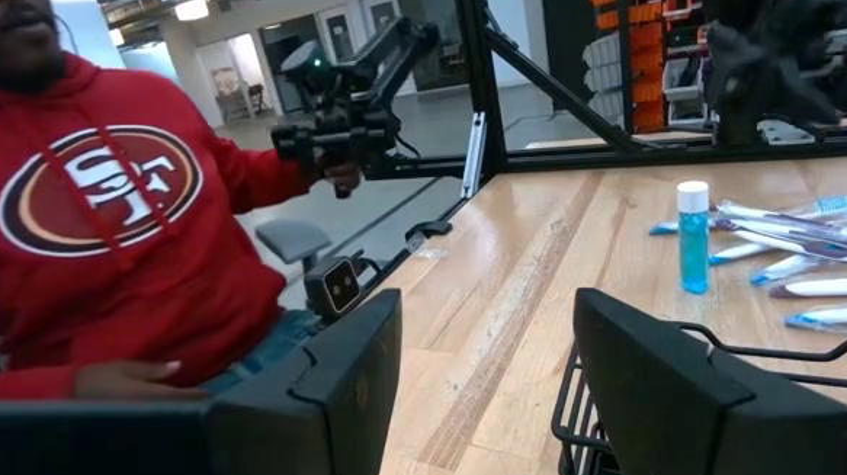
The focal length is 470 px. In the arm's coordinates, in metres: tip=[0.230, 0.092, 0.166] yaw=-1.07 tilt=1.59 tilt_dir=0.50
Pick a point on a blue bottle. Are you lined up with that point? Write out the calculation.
Blue bottle: pixel (690, 189)
Where the gripper would land if lowered vertically: below the picture
Offset right in the picture ≈ 0.171 m
Offset up in the picture ≈ 0.259 m
Picture right, in the arm's axes = (cos(yaw), sin(yaw)) = (cos(-1.07), sin(-1.07)) = (0.480, -0.877)
Picture up, in the arm's axes = (-sin(yaw), cos(yaw)) = (0.877, 0.480)
Move = offset right * picture right + offset up * picture up = 0.171 * (0.480, -0.877) + 0.259 * (0.877, 0.480) = (0.309, -0.026) m
Goal = tip + move = (0.230, 0.092) + (0.309, -0.026) = (0.539, 0.066) m
Distance to move = sqrt(0.309^2 + (-0.026)^2) = 0.310 m
Lined up (within 0.02 m)? 0.310 >= 0.02, so no
